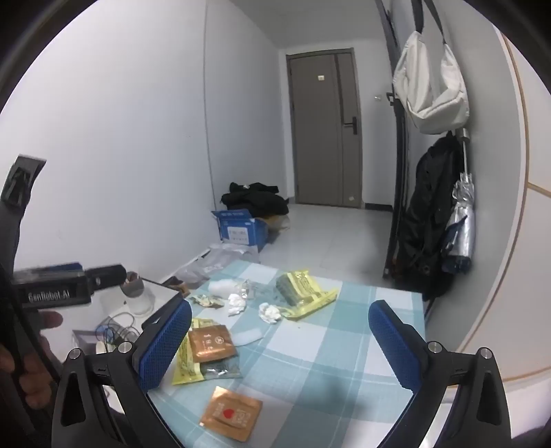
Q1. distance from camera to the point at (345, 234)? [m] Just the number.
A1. 1.73

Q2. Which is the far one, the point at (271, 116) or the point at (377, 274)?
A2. point at (271, 116)

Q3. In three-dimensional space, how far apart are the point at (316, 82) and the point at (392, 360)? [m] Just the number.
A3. 2.80

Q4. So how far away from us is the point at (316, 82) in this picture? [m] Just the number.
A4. 2.05

